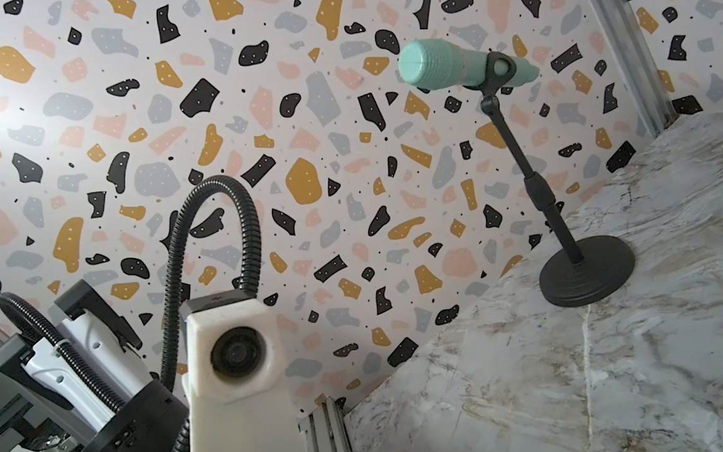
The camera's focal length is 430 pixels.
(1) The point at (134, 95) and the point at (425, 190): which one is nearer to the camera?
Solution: the point at (134, 95)
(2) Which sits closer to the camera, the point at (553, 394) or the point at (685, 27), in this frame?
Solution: the point at (553, 394)
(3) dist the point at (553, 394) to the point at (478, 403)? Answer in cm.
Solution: about 9.2 cm
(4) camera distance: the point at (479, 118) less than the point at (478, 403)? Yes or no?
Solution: no
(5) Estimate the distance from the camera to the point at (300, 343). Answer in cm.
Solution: about 70.9 cm
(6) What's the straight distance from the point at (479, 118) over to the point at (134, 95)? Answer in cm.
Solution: about 52.5 cm
